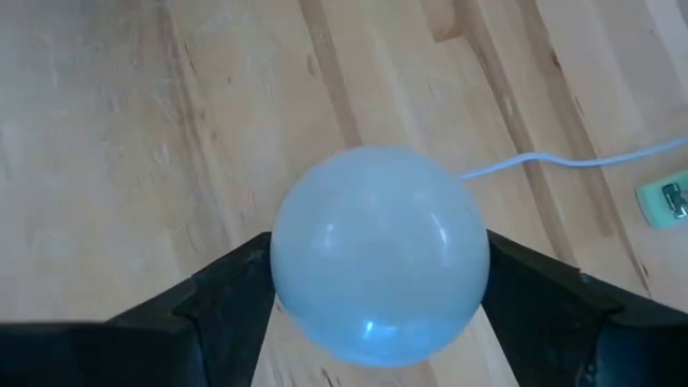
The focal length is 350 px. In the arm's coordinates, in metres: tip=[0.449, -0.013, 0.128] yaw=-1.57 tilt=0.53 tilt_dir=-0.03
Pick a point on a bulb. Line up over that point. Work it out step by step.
Bulb: at (381, 253)
Where the gripper would land: (374, 252)
Offset right in the image ≈ -0.001 m
Offset up in the image ≈ 0.000 m
Image right, in the arm's axes = (cos(yaw), sin(yaw)) = (cos(-1.57), sin(-1.57)) = (0.001, -1.000)
Image up, in the arm's axes = (-sin(yaw), cos(yaw)) = (1.000, 0.001)
Move = offset right × image right + offset up × image up = -0.001 × (0.001, -1.000) + 0.000 × (1.000, 0.001) = (0.000, 0.001) m
New position = tip + move = (0.449, -0.013) + (0.000, 0.001) = (0.449, -0.012) m
Distance to move = √(0.000² + 0.001²) = 0.001 m
Lined up already (within 0.02 m)? 0.001 < 0.02, so yes
